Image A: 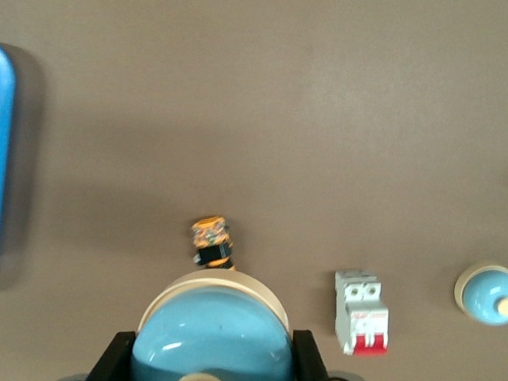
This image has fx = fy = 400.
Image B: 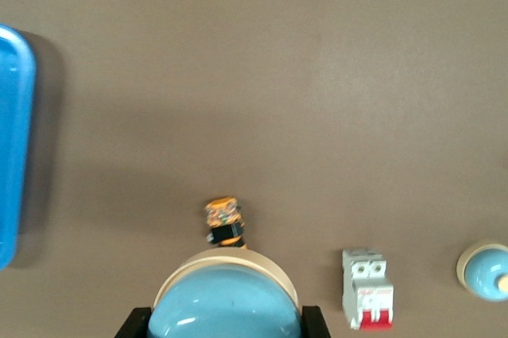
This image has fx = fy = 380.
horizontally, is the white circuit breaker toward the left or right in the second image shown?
right
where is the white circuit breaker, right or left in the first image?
right
